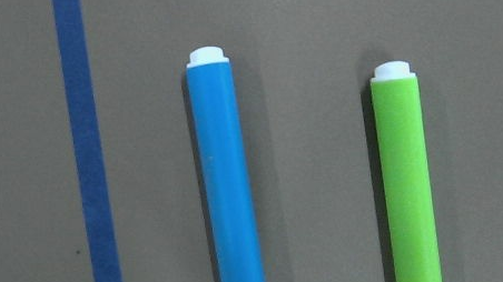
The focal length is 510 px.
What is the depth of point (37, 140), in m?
0.186
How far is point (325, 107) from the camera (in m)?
0.186
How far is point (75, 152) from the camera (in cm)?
18.6
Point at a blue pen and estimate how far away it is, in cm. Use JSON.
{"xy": [209, 81], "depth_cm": 17.3}
